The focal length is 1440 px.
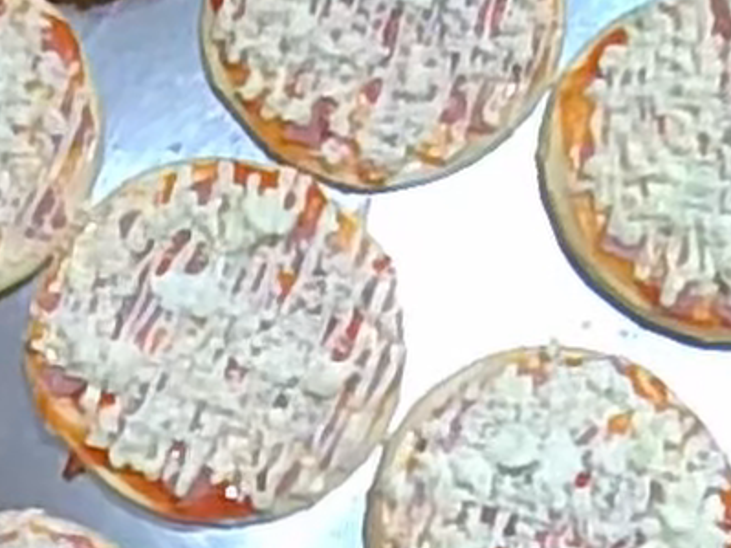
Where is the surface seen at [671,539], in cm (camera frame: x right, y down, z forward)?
(11.9, 10.4, 57.5)

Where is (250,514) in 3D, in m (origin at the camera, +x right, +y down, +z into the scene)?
(-0.046, 0.096, 0.573)

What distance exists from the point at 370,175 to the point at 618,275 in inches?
4.36

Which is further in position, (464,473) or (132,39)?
(132,39)

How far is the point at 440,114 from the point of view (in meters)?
0.626

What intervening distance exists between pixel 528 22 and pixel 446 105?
50 millimetres

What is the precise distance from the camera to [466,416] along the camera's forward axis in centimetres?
58.6

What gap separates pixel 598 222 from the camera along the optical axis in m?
0.613

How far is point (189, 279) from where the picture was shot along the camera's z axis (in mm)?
590

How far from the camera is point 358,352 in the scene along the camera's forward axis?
1.930 feet

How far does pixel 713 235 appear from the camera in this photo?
0.609 m

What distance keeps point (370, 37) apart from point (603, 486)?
211 millimetres

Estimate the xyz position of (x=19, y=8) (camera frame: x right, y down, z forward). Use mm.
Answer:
(-147, -113, 608)

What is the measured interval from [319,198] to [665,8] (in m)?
0.172

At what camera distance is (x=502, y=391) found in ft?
1.936

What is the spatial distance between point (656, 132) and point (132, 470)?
258mm

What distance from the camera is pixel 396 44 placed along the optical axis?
2.050 feet

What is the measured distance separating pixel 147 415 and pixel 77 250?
0.077 m

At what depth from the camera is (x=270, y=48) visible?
619 millimetres
